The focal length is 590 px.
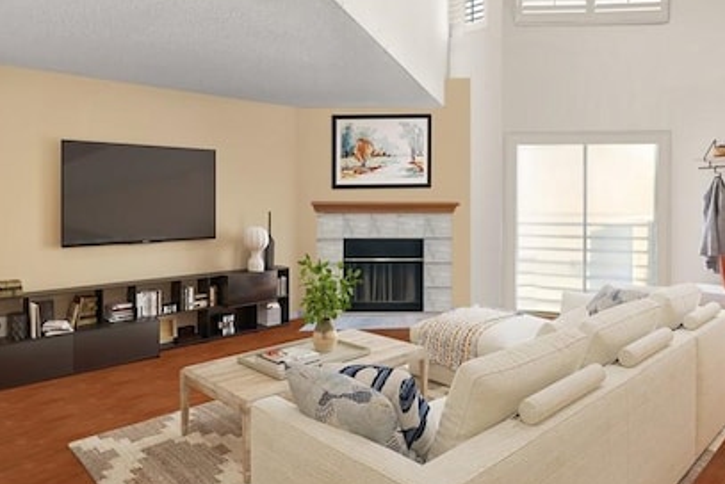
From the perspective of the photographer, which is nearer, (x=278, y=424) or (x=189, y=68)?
(x=278, y=424)

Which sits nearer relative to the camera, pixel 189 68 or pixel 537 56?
pixel 189 68

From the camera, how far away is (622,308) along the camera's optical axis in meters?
2.72

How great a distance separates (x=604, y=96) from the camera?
576cm

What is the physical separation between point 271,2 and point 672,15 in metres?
4.47

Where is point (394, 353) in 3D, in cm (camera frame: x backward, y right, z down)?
(-361, 20, 66)

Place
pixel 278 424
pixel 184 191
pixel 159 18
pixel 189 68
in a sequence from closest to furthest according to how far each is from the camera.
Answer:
pixel 278 424, pixel 159 18, pixel 189 68, pixel 184 191

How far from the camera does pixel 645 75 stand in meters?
5.59

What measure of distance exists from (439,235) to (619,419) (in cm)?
405

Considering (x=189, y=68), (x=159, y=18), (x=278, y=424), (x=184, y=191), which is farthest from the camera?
(x=184, y=191)

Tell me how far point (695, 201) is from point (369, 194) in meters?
3.24

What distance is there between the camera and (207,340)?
557 centimetres

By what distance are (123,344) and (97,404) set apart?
94 cm

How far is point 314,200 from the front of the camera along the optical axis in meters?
6.35

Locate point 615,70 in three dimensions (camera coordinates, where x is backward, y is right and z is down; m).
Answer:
(-5.70, 2.57, -1.75)

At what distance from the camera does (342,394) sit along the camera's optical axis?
187 cm

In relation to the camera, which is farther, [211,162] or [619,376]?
[211,162]

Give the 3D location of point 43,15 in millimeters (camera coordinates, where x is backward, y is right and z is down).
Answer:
(-3218, -1678, -1211)

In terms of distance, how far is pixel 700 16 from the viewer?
17.3 feet

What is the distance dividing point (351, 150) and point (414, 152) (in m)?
0.66

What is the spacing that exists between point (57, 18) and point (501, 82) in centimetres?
421

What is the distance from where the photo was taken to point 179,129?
551cm

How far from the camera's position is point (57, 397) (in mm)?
4155
